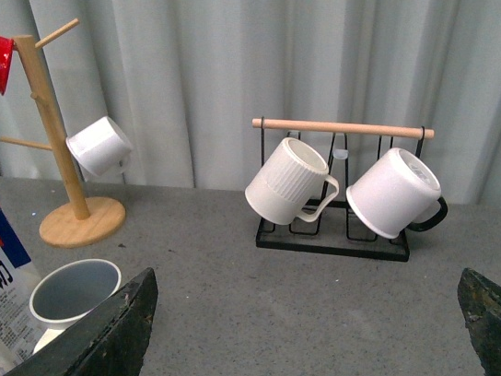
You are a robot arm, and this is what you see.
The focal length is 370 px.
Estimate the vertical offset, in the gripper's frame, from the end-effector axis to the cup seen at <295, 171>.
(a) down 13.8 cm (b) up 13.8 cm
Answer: a
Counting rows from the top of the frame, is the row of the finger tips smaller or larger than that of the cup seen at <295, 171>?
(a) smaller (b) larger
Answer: b
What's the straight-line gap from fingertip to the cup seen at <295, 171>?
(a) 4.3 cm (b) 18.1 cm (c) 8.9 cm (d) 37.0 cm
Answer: d
